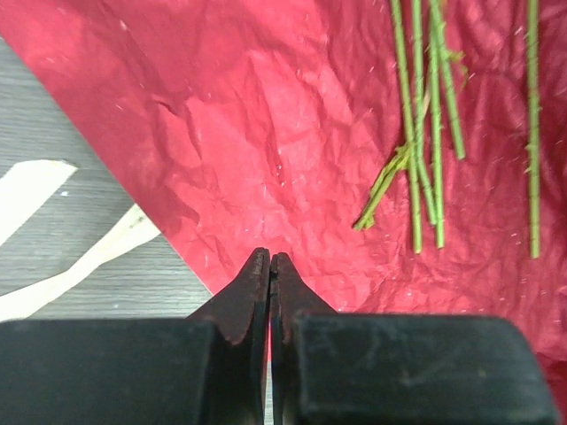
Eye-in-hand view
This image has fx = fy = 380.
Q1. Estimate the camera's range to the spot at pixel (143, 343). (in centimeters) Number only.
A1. 3.2

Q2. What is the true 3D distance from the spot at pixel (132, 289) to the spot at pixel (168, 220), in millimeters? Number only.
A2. 50

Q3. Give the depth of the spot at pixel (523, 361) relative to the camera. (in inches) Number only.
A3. 1.3

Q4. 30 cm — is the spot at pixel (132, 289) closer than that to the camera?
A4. yes

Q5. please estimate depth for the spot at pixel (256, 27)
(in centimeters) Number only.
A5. 23.0

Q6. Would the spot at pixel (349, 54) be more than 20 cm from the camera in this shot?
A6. yes

